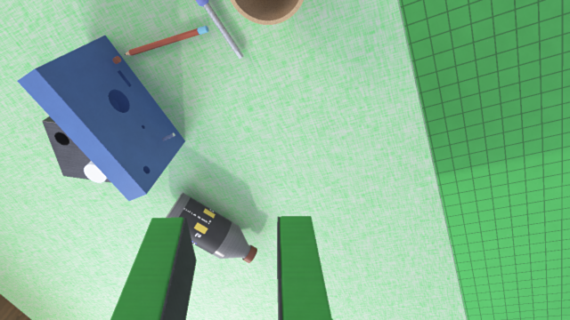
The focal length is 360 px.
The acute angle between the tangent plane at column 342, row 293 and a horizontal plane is 0 deg.
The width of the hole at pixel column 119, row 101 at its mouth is 3.3 cm.
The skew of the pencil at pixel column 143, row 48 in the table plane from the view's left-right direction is 18 deg.
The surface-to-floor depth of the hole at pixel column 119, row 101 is 1.9 cm.
